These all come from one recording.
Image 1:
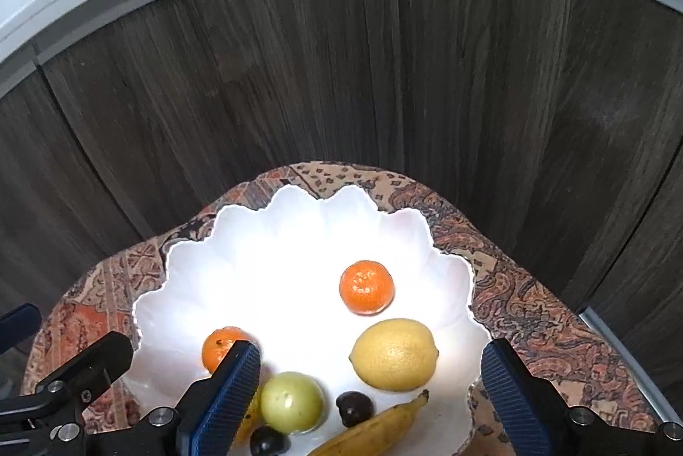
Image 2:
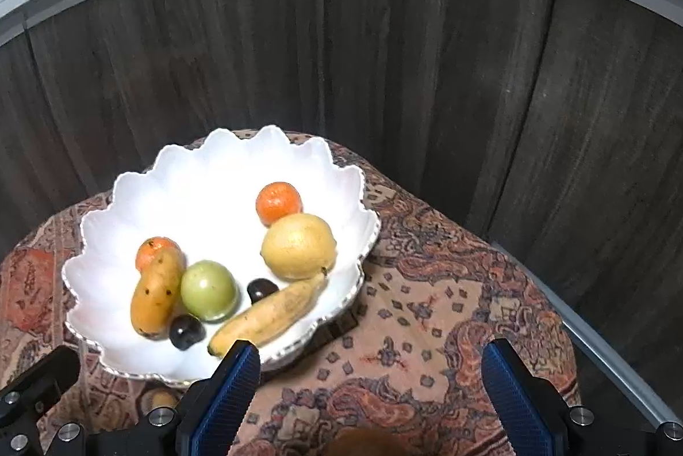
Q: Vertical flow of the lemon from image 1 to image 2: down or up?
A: Up.
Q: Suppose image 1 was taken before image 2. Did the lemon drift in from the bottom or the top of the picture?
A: The bottom.
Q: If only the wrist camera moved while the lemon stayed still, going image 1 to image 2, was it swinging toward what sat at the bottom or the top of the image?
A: The bottom.
